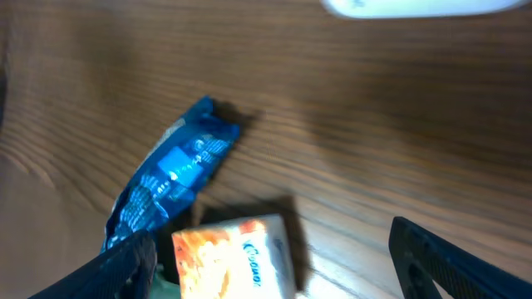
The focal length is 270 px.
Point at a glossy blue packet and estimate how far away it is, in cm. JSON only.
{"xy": [185, 157], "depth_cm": 16.2}
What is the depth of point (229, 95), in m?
0.190
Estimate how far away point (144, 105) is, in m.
0.229
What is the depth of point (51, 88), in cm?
29.6
